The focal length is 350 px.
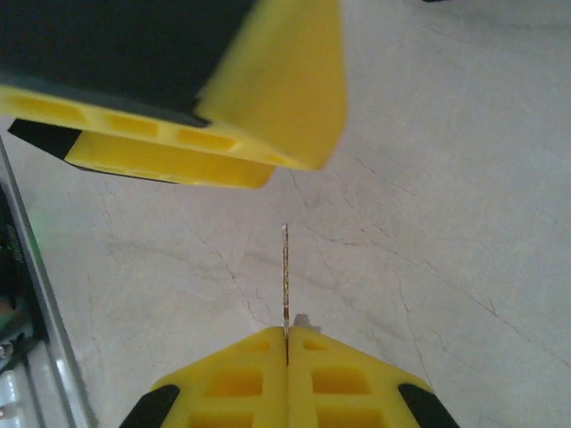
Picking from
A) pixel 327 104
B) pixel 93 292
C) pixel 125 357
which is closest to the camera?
pixel 327 104

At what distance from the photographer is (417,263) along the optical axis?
0.611 ft

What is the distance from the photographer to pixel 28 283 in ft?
1.031

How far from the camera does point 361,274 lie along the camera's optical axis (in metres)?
0.197

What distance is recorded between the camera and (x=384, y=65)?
0.218 metres

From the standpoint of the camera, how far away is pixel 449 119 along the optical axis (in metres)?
0.195

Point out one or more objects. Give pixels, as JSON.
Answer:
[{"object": "key", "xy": [285, 267]}]

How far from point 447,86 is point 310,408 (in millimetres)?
199

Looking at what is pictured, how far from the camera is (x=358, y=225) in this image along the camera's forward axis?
204 millimetres

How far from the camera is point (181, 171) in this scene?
4.37 inches

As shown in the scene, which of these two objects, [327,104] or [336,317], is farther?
[336,317]

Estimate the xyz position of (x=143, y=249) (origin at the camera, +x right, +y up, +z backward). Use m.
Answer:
(-0.106, -0.026, -0.269)

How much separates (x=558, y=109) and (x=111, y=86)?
0.693 ft

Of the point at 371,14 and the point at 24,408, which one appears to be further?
the point at 24,408

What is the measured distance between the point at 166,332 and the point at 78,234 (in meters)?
0.132

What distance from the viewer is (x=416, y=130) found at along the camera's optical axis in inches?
7.93

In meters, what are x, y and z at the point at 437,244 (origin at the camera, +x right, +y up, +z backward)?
(0.082, -0.016, -0.184)

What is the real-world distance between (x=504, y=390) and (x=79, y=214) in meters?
0.330
